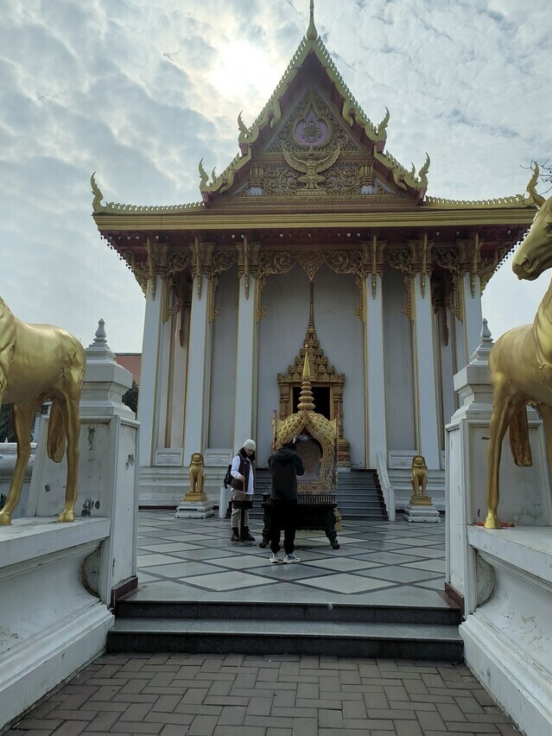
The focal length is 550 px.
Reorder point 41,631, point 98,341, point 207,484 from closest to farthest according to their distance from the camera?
point 41,631 < point 98,341 < point 207,484

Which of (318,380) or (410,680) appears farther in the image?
(318,380)

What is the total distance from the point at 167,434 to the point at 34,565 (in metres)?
9.48

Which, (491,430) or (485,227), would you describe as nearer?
(491,430)

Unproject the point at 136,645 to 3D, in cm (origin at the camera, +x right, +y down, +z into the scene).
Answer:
(-81, 162, 334)

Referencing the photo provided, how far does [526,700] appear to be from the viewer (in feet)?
7.40

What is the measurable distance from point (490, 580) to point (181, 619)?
187 cm

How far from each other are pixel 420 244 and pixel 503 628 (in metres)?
9.72

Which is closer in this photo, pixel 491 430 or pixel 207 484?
pixel 491 430

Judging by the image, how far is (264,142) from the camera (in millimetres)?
12343

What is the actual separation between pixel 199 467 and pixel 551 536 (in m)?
7.58

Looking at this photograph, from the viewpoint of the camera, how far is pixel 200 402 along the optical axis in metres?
11.2

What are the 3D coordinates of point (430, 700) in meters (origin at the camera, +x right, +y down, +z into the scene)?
(0.72, 1.54, 2.64)

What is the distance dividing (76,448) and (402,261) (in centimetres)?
966

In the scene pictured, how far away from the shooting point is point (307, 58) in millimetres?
12262

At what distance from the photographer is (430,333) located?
11.3m

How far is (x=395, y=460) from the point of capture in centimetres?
1113

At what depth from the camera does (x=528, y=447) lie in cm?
325

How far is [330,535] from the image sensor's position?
6134 millimetres

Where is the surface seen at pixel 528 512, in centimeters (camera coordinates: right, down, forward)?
(148, 85, 326)

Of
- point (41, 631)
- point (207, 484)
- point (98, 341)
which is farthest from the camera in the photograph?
point (207, 484)

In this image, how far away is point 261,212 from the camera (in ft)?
37.7

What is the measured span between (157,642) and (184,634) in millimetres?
170
